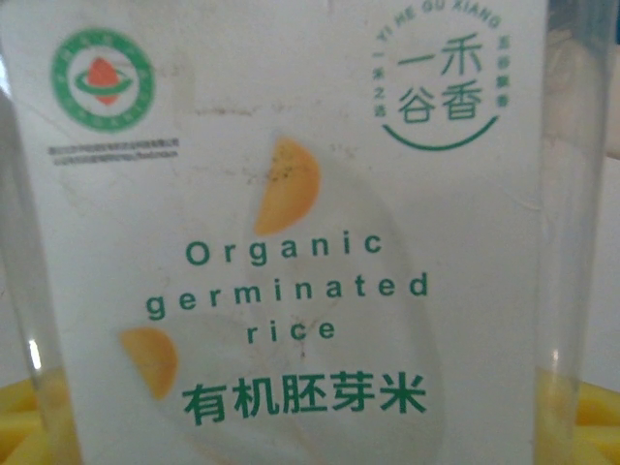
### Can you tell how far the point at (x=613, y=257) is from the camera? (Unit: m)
Approximately 0.390 metres.

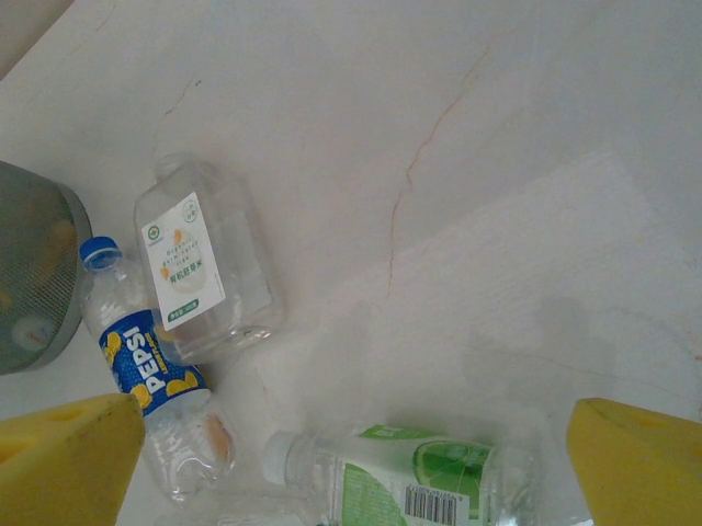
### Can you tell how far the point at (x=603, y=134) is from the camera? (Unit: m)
Approximately 0.249 metres.

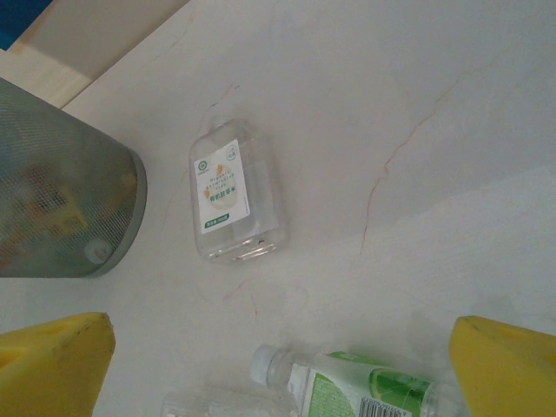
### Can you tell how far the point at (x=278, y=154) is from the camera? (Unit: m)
Approximately 0.383 metres.

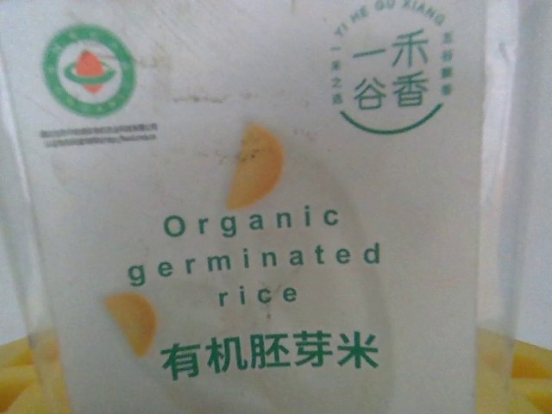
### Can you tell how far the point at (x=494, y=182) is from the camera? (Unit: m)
Approximately 0.142 metres.

